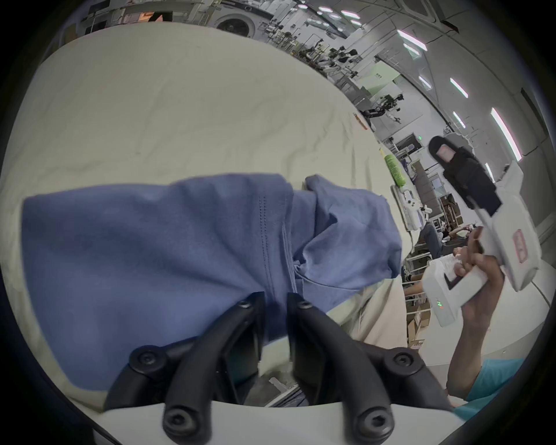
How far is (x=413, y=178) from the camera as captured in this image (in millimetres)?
2390

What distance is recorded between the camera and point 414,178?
240.1 cm

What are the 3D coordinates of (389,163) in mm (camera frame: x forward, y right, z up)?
(582, 487, 261)

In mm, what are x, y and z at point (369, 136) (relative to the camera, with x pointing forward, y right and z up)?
(571, 389, 370)

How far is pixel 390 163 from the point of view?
0.58 metres

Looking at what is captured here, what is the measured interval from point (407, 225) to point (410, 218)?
116 mm

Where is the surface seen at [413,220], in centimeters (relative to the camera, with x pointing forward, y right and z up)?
(49.2, 51.5, 0.9)

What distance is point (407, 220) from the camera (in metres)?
0.45

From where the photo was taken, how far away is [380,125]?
3.62 meters

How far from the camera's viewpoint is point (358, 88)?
10.847 ft

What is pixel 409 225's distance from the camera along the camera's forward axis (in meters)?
0.43

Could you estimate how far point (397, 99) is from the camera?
8.296ft

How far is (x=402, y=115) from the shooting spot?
2883 millimetres
